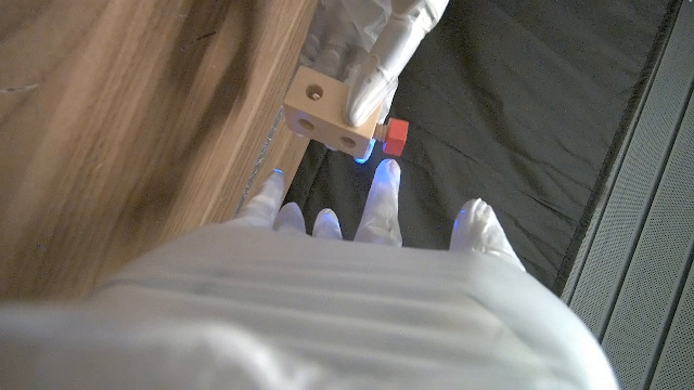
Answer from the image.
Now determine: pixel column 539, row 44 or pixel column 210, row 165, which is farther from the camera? pixel column 539, row 44
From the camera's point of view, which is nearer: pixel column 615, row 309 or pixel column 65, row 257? pixel column 65, row 257
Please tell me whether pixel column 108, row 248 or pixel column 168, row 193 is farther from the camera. pixel column 168, row 193
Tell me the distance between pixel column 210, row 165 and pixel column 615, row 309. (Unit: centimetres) 173.8
